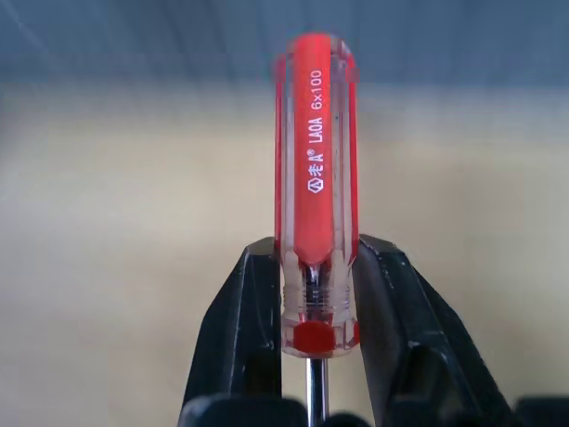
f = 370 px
the slim red-handled screwdriver at (x=316, y=170) → the point at (x=354, y=306) length:
3.8 cm
distance from the point at (x=320, y=42) to the point at (x=334, y=313):
7.9 cm
sensor-to-slim red-handled screwdriver at (x=316, y=170) distance:
9.9 cm
estimated 3D distance, the point at (x=284, y=234) to the point at (x=251, y=291):
2.6 cm
depth reading for the point at (x=354, y=306):
9.9 cm
lens-to-point at (x=226, y=338) distance:
6.4 cm
the point at (x=284, y=234) camera distance:
9.8 cm
